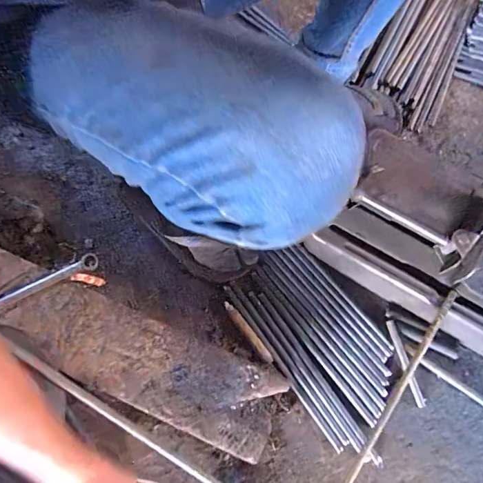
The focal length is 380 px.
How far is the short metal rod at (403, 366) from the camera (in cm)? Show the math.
Edge pixels: (388, 319), (421, 407)
Real span ≈ 15.2 cm
Span in pixels = √((421 − 388)² + (407 − 319)²) = 94 px
Distance = focal length × real span ÷ span in pixels = 380 × 15.2 ÷ 94 = 61.4 cm
